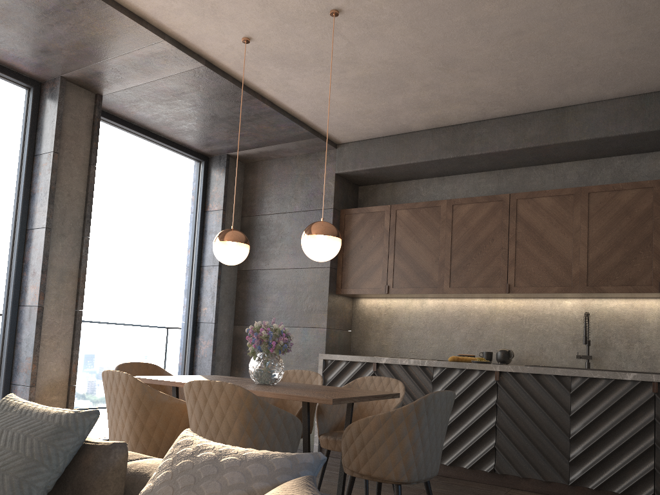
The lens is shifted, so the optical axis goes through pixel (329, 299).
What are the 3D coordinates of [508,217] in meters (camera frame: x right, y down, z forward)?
(1.53, -0.70, 4.88)

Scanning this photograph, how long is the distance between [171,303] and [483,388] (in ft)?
10.4

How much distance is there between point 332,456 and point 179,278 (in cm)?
237

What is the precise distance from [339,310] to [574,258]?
2267 millimetres

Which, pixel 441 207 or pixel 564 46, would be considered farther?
pixel 441 207

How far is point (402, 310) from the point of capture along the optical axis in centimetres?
569

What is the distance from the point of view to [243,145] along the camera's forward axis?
19.0 ft

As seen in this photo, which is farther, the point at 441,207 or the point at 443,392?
the point at 441,207

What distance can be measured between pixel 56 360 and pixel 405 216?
3262mm

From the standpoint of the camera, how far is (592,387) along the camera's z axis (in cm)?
421

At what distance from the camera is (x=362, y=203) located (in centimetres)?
607

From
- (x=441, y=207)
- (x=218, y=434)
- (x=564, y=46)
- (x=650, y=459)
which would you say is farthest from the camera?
(x=441, y=207)

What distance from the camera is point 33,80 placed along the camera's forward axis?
4.52 metres

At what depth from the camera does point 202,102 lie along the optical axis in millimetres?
4781

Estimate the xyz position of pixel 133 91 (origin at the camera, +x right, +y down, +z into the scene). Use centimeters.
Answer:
(-161, -170, 464)

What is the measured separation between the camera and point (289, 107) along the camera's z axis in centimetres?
492

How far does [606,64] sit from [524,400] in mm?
2494

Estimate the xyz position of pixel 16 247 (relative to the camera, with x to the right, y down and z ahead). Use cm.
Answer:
(-243, -41, 441)

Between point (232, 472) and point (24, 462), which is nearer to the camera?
point (232, 472)

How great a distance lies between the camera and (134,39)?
3835mm

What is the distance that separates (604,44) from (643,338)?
228cm

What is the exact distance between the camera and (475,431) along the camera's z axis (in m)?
4.63

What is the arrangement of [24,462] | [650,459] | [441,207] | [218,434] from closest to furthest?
[24,462] < [218,434] < [650,459] < [441,207]
